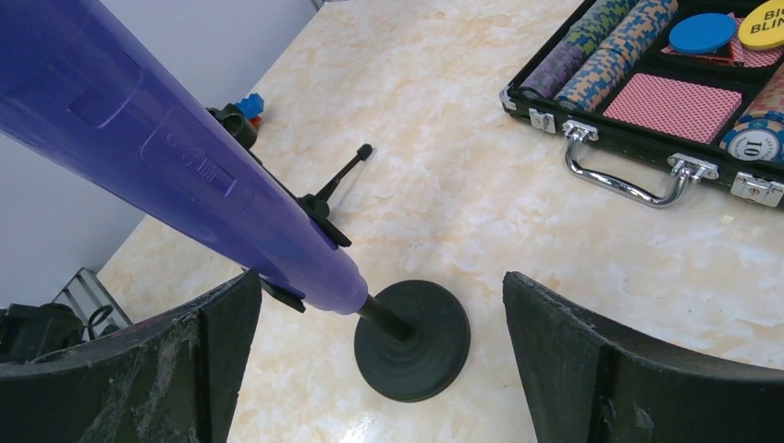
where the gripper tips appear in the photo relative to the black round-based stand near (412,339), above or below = Above.
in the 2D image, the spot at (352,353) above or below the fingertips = Below.
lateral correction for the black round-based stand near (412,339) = Right.
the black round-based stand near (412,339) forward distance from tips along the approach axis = 6.9 centimeters.
